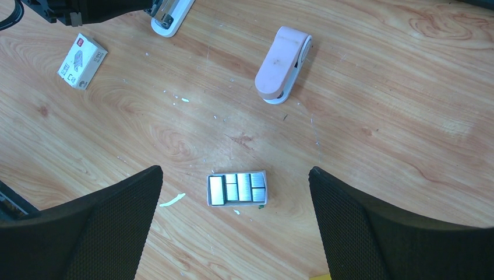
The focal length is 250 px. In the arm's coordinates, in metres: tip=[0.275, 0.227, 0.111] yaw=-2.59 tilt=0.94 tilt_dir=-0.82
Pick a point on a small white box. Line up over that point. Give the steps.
Small white box: pixel (86, 55)
Going straight down, the gripper lands at: (264, 163)
Error right in the picture ≈ -0.195 m
Error up in the picture ≈ 0.116 m
Picture right, in the arm's axes = (cos(yaw), sin(yaw)) = (cos(-2.59), sin(-2.59)) = (-0.852, -0.524)
Picture up, in the arm's axes = (-sin(yaw), cos(yaw)) = (0.524, -0.852)
Move = error right · picture right + error up · picture up = -0.195 · (-0.852, -0.524) + 0.116 · (0.524, -0.852) = (0.227, 0.003) m
Target = tip + move = (0.275, 0.227) + (0.227, 0.003) = (0.502, 0.230) m
Distance to move = √(0.227² + 0.003²) = 0.227 m
Lined up before moving (within 0.02 m)? 0.227 ≥ 0.02, so no
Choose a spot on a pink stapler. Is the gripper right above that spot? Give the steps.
Pink stapler: pixel (278, 72)
Going straight down, the gripper lands at: (264, 163)
Error right in the picture ≈ 0.020 m
Error up in the picture ≈ 0.074 m
Picture right, in the arm's axes = (cos(yaw), sin(yaw)) = (cos(-2.59), sin(-2.59)) = (-0.852, -0.524)
Picture up, in the arm's axes = (-sin(yaw), cos(yaw)) = (0.524, -0.852)
Move = error right · picture right + error up · picture up = 0.020 · (-0.852, -0.524) + 0.074 · (0.524, -0.852) = (0.022, -0.074) m
Target = tip + move = (0.275, 0.227) + (0.022, -0.074) = (0.297, 0.153) m
Distance to move = √(0.022² + (-0.074)²) = 0.077 m
Lined up (within 0.02 m)? 0.077 ≥ 0.02, so no
